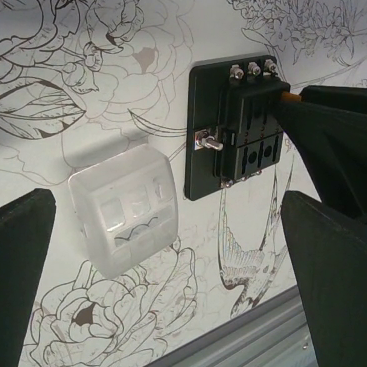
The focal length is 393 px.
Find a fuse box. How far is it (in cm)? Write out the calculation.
Pixel: (203, 109)
Edge pixels: (235, 182), (239, 56)
Apparent size = sqrt((239 - 235)^2 + (182 - 56)^2) = 126 px
Actual size ≈ 7.6 cm
Distance from the camera = focal length * actual size / apparent size = 393 * 7.6 / 126 = 23.7 cm
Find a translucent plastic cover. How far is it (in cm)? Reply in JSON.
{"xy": [123, 210], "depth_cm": 19.0}
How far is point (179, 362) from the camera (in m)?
0.321
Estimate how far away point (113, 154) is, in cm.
20.4
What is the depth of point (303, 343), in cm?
47.3
